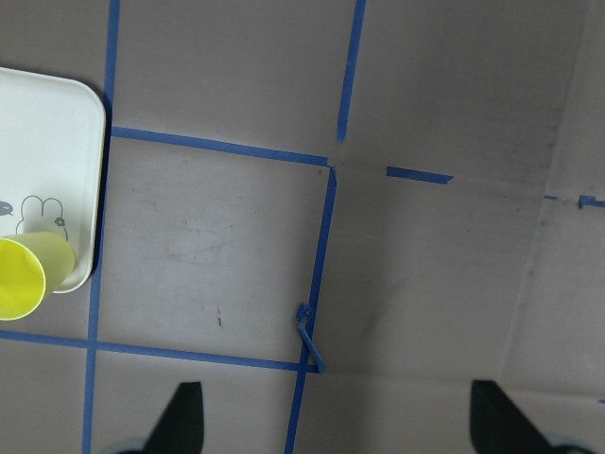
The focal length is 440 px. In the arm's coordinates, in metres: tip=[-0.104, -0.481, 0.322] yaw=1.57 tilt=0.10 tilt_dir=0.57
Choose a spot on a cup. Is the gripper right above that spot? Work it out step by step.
Cup: at (36, 260)
Where the gripper would land: (300, 225)
Gap right in the image ≈ -0.239 m
Gap up in the image ≈ -0.010 m
Image right, in the arm's axes = (cos(yaw), sin(yaw)) = (cos(1.57), sin(1.57)) = (0.001, 1.000)
Image up, in the arm's axes = (-sin(yaw), cos(yaw)) = (-1.000, 0.001)
Move = gap right · image right + gap up · image up = -0.239 · (0.001, 1.000) + (-0.010) · (-1.000, 0.001) = (0.010, -0.239) m
New position = tip + move = (-0.104, -0.481) + (0.010, -0.239) = (-0.094, -0.720) m
Length of the move = √(0.010² + (-0.239)²) = 0.239 m
Lined up (within 0.02 m)? 0.239 ≥ 0.02, so no
